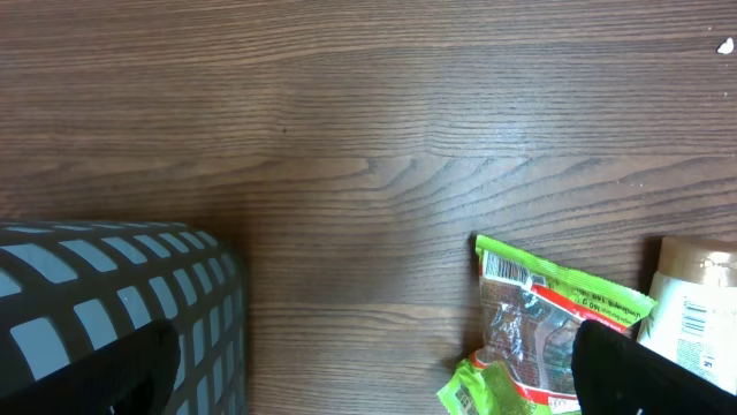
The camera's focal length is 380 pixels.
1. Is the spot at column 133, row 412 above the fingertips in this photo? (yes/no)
no
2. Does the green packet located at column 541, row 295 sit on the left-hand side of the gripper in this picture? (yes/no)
no
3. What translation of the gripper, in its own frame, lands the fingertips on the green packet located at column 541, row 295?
right: 12.6 cm, down: 10.5 cm and forward: 14.7 cm
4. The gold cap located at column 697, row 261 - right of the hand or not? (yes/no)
yes
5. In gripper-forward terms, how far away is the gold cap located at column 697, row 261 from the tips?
~14.9 cm
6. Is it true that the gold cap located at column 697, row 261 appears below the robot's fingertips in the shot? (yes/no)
no
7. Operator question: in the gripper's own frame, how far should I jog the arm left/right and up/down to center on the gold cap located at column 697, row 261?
right: 23.2 cm and down: 7.6 cm
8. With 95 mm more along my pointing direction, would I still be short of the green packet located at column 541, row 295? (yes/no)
yes
